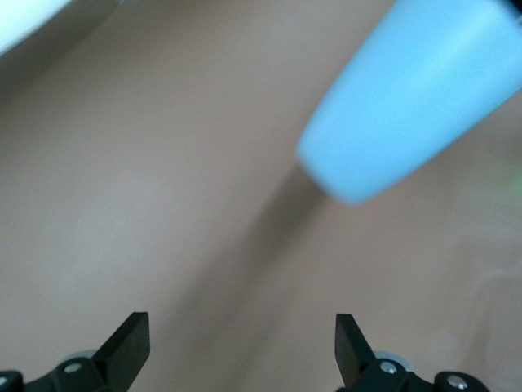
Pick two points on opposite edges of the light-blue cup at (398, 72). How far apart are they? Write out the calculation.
Actual size ≈ 11.6 cm
Endpoints: (369, 35), (452, 142)
Size in the image = √((452 - 369)² + (142 - 35)²) = 135 px
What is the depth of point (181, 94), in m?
0.526
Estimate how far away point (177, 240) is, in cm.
48.9
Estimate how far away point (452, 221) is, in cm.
66.4
